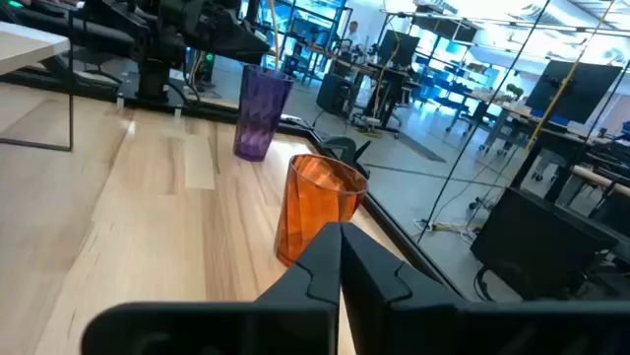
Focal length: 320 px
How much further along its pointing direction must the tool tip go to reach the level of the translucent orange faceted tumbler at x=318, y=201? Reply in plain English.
About 19.5 cm.
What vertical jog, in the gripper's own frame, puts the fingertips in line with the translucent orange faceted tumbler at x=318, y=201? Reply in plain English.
It's 7.6 cm down.
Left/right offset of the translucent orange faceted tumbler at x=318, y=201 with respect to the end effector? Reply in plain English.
Estimate: 0.6 cm to the left.
